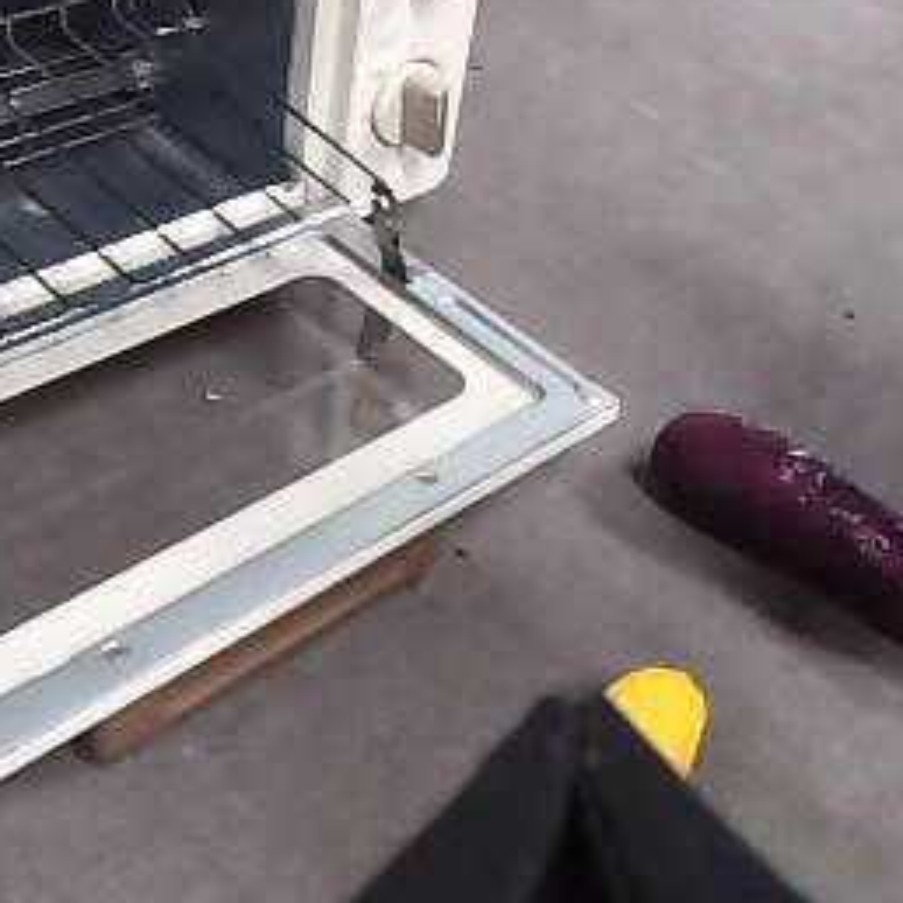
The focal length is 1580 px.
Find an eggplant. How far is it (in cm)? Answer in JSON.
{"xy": [750, 488], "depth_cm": 57.5}
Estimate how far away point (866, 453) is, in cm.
65.2
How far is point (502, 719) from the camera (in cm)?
51.7
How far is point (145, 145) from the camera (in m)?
0.671
